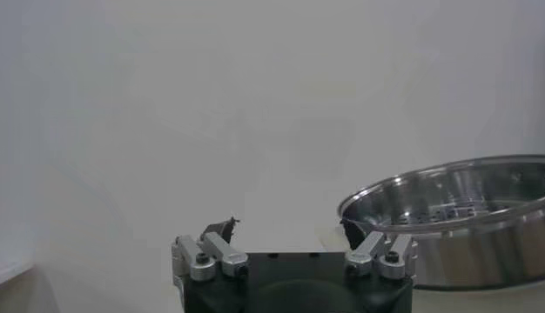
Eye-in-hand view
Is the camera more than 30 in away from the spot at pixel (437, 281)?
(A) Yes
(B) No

(B) No

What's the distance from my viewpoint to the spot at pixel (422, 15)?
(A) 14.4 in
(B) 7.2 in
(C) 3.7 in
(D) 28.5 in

(D) 28.5 in

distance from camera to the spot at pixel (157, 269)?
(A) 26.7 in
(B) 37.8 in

(A) 26.7 in

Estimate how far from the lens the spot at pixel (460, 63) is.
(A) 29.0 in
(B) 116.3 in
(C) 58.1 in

(A) 29.0 in

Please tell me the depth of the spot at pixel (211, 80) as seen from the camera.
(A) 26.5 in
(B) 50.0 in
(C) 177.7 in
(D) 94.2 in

(A) 26.5 in

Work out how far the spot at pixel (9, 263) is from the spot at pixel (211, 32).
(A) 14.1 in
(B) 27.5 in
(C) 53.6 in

(B) 27.5 in

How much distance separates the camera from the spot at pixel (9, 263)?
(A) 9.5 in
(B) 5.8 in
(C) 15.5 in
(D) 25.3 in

(D) 25.3 in

